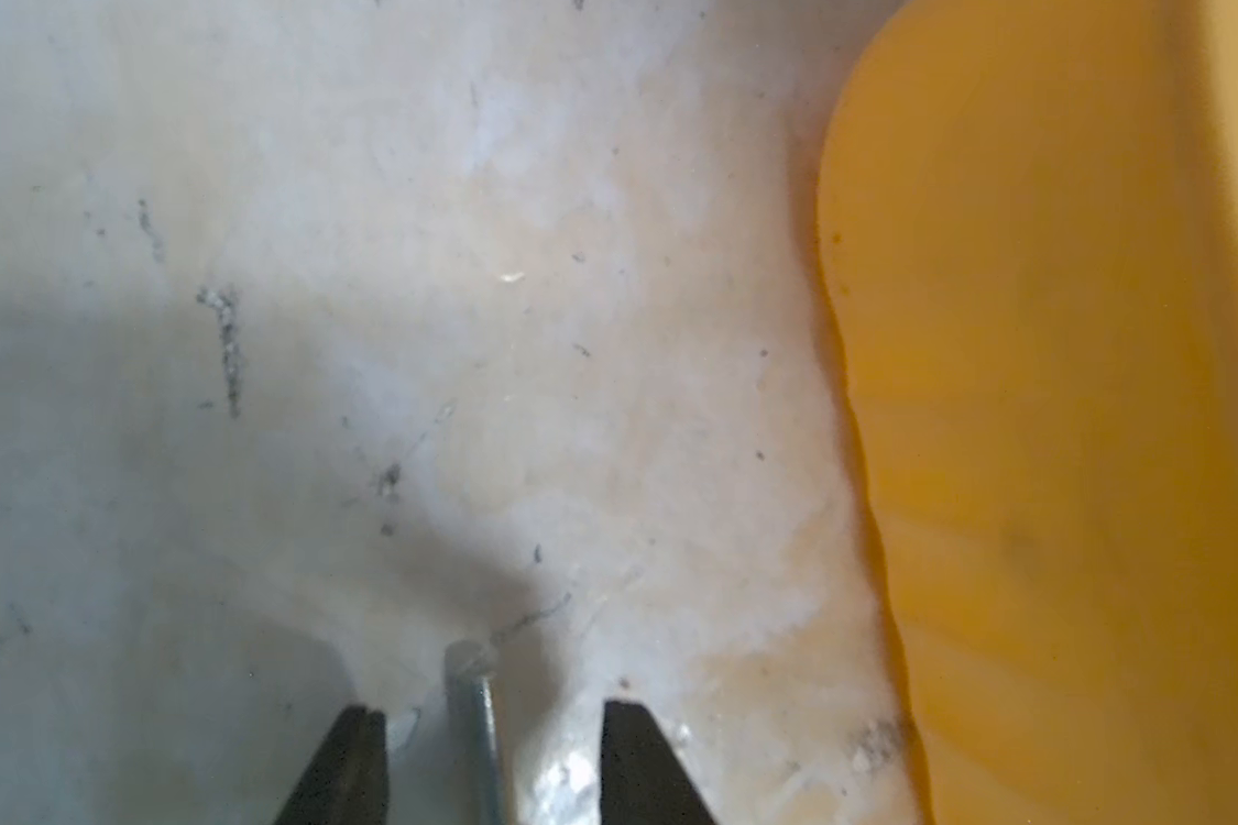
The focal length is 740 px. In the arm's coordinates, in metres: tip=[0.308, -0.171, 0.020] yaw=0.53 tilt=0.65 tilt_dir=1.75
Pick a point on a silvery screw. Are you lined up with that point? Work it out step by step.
Silvery screw: at (486, 761)
Spot straight below the gripper: (505, 713)
Error right in the image ≈ -0.003 m
Error up in the image ≈ -0.005 m
Image right, in the arm's axes = (cos(yaw), sin(yaw)) = (cos(0.53), sin(0.53)) = (0.863, 0.506)
Image up, in the arm's axes = (-sin(yaw), cos(yaw)) = (-0.506, 0.863)
Move = error right * image right + error up * image up = -0.003 * (0.863, 0.506) + (-0.005) * (-0.506, 0.863) = (0.000, -0.006) m
Target = tip + move = (0.308, -0.171) + (0.000, -0.006) = (0.308, -0.177) m
Length of the move = sqrt(0.000^2 + (-0.006)^2) = 0.006 m
Lined up (within 0.02 m)? 0.006 < 0.02, so yes
